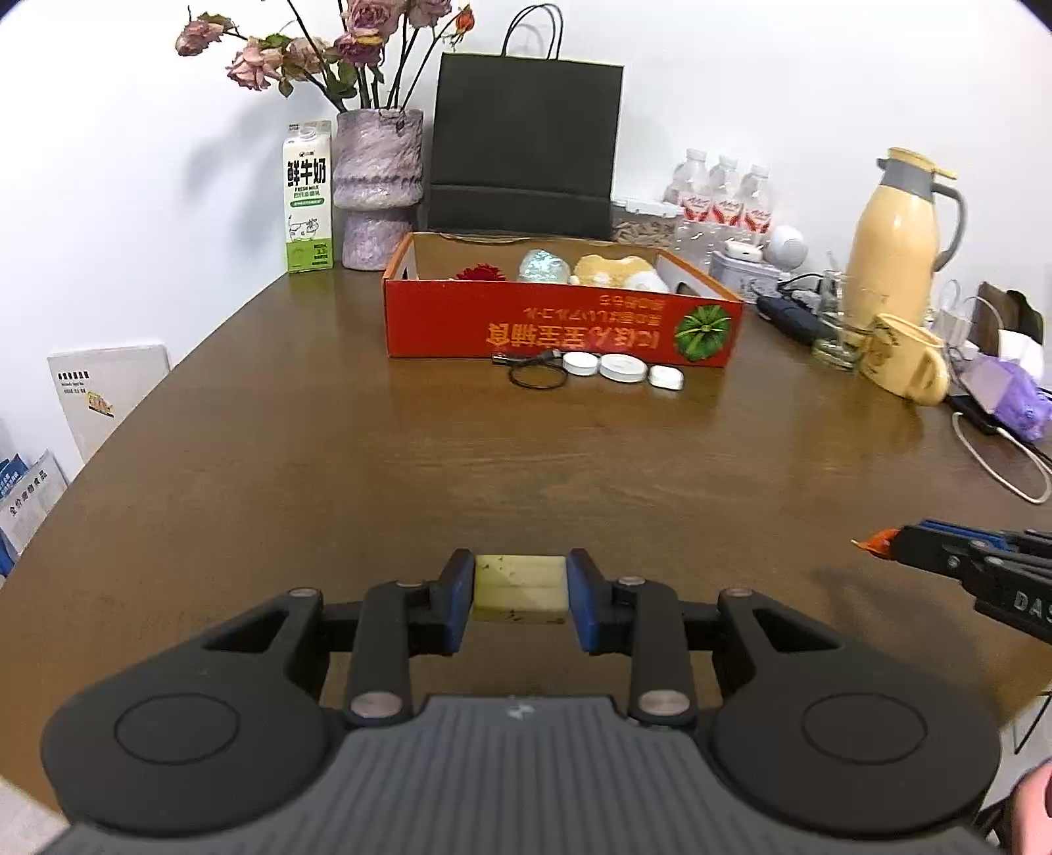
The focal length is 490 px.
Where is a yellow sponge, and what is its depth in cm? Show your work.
Pixel: (520, 589)
Opposite edges: (520, 621), (522, 555)
Size in pixels = √((522 - 520)² + (621 - 555)²) = 66 px
Real size ≈ 2.0 cm
Depth = focal length × real size / size in pixels = 490 × 2.0 / 66 = 14.8 cm
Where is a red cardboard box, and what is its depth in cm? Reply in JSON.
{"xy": [440, 313], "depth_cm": 39.6}
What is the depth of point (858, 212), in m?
0.720
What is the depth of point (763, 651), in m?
0.069
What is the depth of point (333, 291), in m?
0.580
